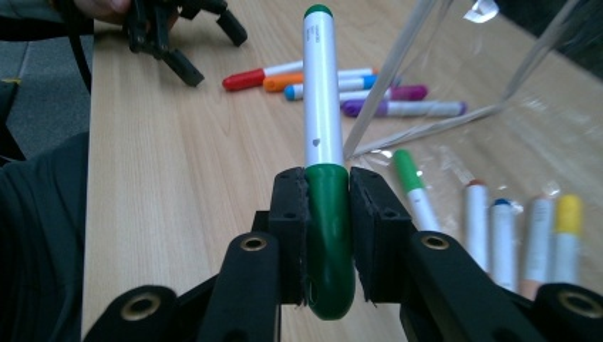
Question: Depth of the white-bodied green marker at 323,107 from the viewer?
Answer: 130 millimeters

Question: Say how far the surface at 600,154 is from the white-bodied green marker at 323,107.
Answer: 355 millimeters

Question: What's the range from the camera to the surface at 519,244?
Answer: 248 millimeters

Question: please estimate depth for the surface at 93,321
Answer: 199 millimeters

